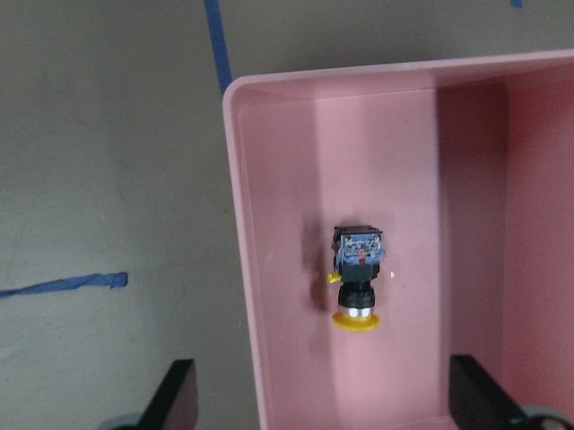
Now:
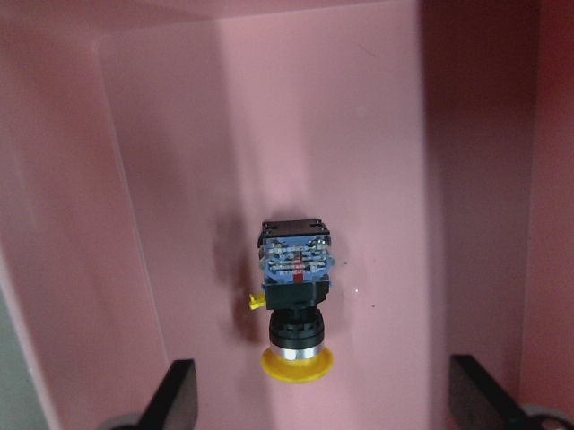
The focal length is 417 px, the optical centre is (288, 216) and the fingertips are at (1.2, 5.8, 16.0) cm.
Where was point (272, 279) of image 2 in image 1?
[345, 262]
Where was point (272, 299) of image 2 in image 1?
[344, 275]
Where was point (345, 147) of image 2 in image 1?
[388, 179]
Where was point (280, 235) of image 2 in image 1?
[352, 233]
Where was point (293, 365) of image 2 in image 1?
[355, 321]
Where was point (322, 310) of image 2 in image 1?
[373, 285]
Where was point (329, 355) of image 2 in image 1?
[376, 317]
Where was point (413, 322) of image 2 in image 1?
[429, 298]
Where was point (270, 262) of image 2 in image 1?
[345, 250]
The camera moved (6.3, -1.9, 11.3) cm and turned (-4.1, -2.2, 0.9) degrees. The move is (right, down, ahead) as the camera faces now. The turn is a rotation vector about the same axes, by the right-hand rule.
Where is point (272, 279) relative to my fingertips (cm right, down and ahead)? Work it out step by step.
Same point in image 1: (345, 262)
Lens distortion: small
Without the rotation = (345, 262) rotated by (4.1, 2.2, -0.9) degrees = (362, 231)
Parallax in x = 362 − 272 = 90 px
Pixels from centre = 362 − 288 = 74 px
Depth = (focal length × move right − pixels from centre × move ahead) ÷ parallax = (417 × 6.3 − 74 × 11.3) ÷ 90 = (2627.1 − 836.2) ÷ 90 = 1790.9 ÷ 90 = 19.9 cm
Right of the camera = (x − centre x) × depth ÷ focal length = (272 − 288) × 19.9 ÷ 417 = -0.8 cm
Down from the camera = (y − centre y) × depth ÷ focal length = (279 − 216) × 19.9 ÷ 417 = 3.0 cm
Offset = (right, down, depth) − fingertips = (-0.8, 3.0, 19.9) − (1.2, 5.8, 16.0) = (-2.0, -2.8, 3.9) cm
Between the fingers? no
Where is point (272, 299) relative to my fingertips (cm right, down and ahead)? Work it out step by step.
Same point in image 1: (344, 275)
Lens distortion: small
Without the rotation = (344, 275) rotated by (4.1, 2.2, -0.9) degrees = (361, 244)
Parallax in x = 361 − 272 = 89 px
Pixels from centre = 361 − 288 = 73 px
Depth = (focal length × move right − pixels from centre × move ahead) ÷ parallax = (417 × 6.3 − 73 × 11.3) ÷ 89 = (2627.1 − 824.9) ÷ 89 = 1802.2 ÷ 89 = 20.2 cm
Right of the camera = (x − centre x) × depth ÷ focal length = (272 − 288) × 20.2 ÷ 417 = -0.8 cm
Down from the camera = (y − centre y) × depth ÷ focal length = (299 − 216) × 20.2 ÷ 417 = 4.0 cm
Offset = (right, down, depth) − fingertips = (-0.8, 4.0, 20.2) − (1.2, 5.8, 16.0) = (-2.0, -1.8, 4.2) cm
Between the fingers? no
